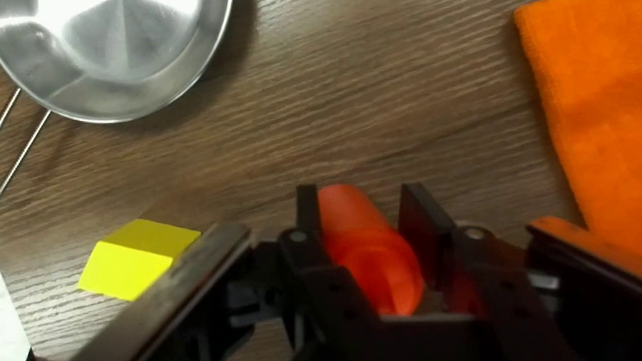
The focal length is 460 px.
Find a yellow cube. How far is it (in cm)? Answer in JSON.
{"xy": [136, 259], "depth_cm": 22.3}
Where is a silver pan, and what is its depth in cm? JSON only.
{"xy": [102, 28], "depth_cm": 24.7}
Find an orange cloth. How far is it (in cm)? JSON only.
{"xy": [621, 97], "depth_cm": 20.3}
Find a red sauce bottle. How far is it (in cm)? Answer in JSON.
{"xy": [370, 247], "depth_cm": 13.6}
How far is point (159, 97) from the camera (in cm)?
23.1
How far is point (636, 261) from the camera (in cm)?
10.8
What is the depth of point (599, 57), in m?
0.20
